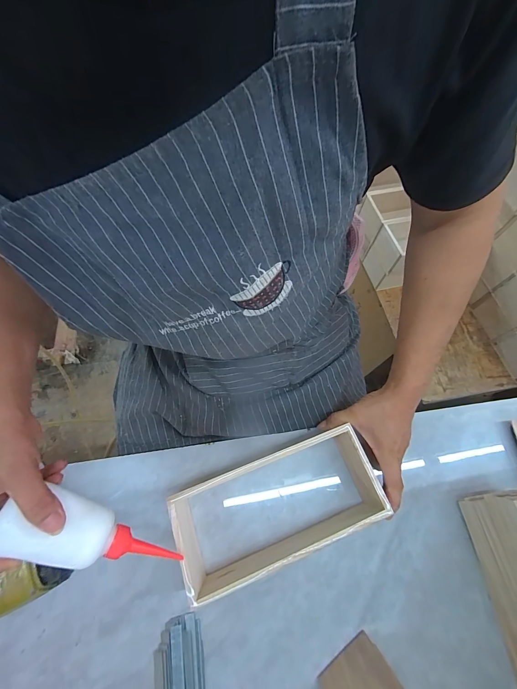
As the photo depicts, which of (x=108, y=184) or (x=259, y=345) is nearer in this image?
(x=108, y=184)

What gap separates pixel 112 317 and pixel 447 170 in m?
0.338

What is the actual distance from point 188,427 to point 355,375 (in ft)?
0.955

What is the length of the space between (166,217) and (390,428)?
13.80 inches

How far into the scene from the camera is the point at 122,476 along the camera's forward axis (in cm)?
41.2

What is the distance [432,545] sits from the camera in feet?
1.276

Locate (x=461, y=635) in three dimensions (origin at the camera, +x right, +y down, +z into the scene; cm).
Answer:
(25.1, 36.0, 35.0)

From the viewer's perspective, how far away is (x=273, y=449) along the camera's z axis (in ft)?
1.438

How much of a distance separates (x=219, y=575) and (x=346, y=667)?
0.173 metres

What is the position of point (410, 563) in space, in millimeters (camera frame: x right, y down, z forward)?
(206, 296, 383)

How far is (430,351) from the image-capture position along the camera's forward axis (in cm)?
34.1

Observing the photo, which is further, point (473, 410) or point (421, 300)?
point (473, 410)

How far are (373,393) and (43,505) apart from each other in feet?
1.252

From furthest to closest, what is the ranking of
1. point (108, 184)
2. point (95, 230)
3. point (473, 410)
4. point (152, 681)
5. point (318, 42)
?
point (473, 410), point (152, 681), point (95, 230), point (108, 184), point (318, 42)

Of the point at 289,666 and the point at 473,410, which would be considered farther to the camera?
the point at 473,410

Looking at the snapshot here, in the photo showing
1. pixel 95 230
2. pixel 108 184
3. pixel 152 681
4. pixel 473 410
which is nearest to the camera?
pixel 108 184

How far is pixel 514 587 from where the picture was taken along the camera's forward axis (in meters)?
0.324

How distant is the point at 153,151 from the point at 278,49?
8.1cm

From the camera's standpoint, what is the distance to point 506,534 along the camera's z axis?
0.324 metres

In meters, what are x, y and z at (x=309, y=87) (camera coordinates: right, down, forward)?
(0.026, -0.132, 0.146)

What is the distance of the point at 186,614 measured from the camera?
35.3cm

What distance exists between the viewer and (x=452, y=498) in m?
0.410

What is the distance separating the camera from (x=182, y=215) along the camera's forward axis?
19.5 centimetres
